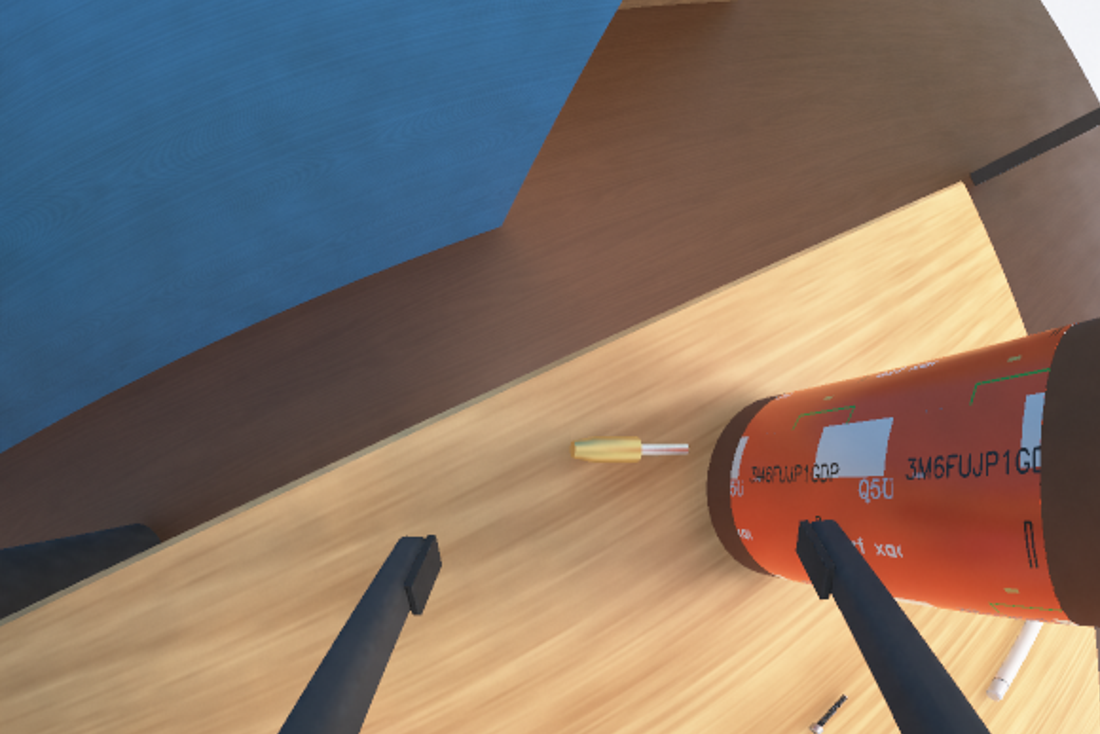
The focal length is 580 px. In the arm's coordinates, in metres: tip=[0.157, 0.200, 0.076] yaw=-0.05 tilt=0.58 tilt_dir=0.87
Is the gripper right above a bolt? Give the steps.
Bolt: at (827, 715)
Where the gripper would land: (548, 525)
Offset right in the picture ≈ 0.107 m
Offset up in the picture ≈ -0.090 m
Picture right, in the arm's axes = (cos(yaw), sin(yaw)) = (cos(-0.05), sin(-0.05)) = (0.999, -0.050)
Picture up, in the arm's axes = (-sin(yaw), cos(yaw)) = (0.050, 0.999)
Move = offset right × picture right + offset up × picture up = 0.107 × (0.999, -0.050) + (-0.090) × (0.050, 0.999) = (0.102, -0.095) m
Goal = tip + move = (0.157, 0.200) + (0.102, -0.095) = (0.259, 0.105) m
Length of the move = √(0.102² + (-0.095)²) = 0.139 m
Lined up (within 0.02 m)? 0.139 ≥ 0.02, so no
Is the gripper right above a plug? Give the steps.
Plug: at (621, 448)
Where the gripper would land: (548, 525)
Offset right in the picture ≈ 0.022 m
Offset up in the picture ≈ 0.023 m
Picture right, in the arm's axes = (cos(yaw), sin(yaw)) = (cos(-0.05), sin(-0.05)) = (0.999, -0.050)
Picture up, in the arm's axes = (-sin(yaw), cos(yaw)) = (0.050, 0.999)
Move = offset right × picture right + offset up × picture up = 0.022 × (0.999, -0.050) + 0.023 × (0.050, 0.999) = (0.023, 0.022) m
Goal = tip + move = (0.157, 0.200) + (0.023, 0.022) = (0.180, 0.222) m
Length of the move = √(0.023² + 0.022²) = 0.032 m
Lined up (within 0.02 m)? 0.032 ≥ 0.02, so no
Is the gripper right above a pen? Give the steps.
Pen: at (1013, 660)
Where the gripper would land: (548, 525)
Offset right in the picture ≈ 0.245 m
Offset up in the picture ≈ -0.109 m
Picture right, in the arm's axes = (cos(yaw), sin(yaw)) = (cos(-0.05), sin(-0.05)) = (0.999, -0.050)
Picture up, in the arm's axes = (-sin(yaw), cos(yaw)) = (0.050, 0.999)
Move = offset right × picture right + offset up × picture up = 0.245 × (0.999, -0.050) + (-0.109) × (0.050, 0.999) = (0.239, -0.121) m
Goal = tip + move = (0.157, 0.200) + (0.239, -0.121) = (0.396, 0.079) m
Length of the move = √(0.239² + (-0.121)²) = 0.268 m
Lined up (within 0.02 m)? 0.268 ≥ 0.02, so no
